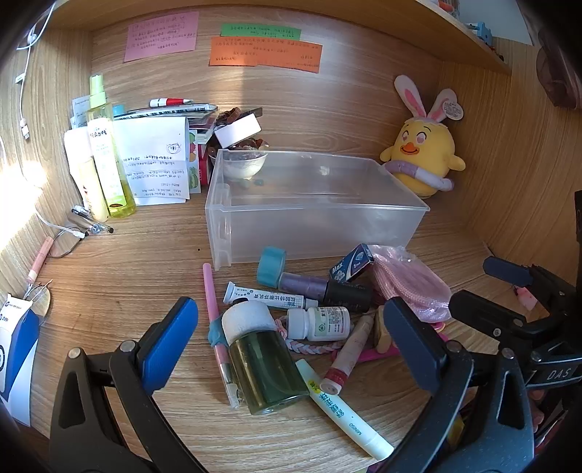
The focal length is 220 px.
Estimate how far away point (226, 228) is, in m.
0.198
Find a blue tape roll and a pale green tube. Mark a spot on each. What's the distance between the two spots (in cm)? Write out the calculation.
Blue tape roll: at (271, 263), depth ≈ 19.8 cm
Pale green tube: at (340, 413), depth ≈ 11.5 cm
Offset in the image plane ≈ 10.9 cm
Depth offset = 19.8 - 11.5 = 8.3 cm
Total distance = sqrt(offset in the image plane^2 + depth offset^2) = sqrt(10.9^2 + 8.3^2) = 13.7 cm
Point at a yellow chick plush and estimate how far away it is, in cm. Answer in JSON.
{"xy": [421, 156], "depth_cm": 36.6}
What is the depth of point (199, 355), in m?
0.152
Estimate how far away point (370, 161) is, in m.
0.354
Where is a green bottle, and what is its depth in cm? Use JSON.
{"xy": [118, 196], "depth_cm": 24.8}
